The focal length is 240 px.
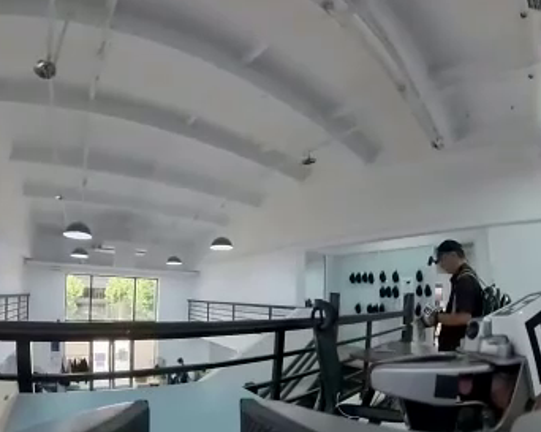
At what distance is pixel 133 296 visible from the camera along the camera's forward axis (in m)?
5.24

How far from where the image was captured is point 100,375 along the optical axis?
2.175ft

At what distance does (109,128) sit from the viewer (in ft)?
10.89

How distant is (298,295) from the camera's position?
16.810 feet

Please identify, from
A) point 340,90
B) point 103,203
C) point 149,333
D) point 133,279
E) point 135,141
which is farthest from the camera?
point 133,279

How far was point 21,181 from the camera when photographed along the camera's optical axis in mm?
3479

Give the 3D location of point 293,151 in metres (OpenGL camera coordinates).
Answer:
(0.435, 1.185, -4.654)

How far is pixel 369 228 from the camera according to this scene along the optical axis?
14.481 ft

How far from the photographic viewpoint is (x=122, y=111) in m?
2.99

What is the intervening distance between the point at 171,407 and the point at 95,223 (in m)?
6.17

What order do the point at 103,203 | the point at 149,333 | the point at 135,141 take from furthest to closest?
1. the point at 103,203
2. the point at 135,141
3. the point at 149,333

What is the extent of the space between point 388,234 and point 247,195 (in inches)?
126.43

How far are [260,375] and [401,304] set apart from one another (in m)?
3.92

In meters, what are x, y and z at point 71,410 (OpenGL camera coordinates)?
(-0.590, -0.585, -0.396)

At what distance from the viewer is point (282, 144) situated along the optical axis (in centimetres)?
445.5

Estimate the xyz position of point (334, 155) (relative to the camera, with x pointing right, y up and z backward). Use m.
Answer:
(1.168, 1.099, -4.643)

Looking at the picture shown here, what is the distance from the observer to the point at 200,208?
6.17 m

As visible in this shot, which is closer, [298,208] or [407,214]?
[407,214]

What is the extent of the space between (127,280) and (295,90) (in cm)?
556.6

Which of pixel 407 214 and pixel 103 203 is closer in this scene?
pixel 407 214

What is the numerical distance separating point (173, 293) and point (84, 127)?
15.199 feet

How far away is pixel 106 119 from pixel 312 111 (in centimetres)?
292.8

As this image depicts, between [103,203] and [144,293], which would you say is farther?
[144,293]
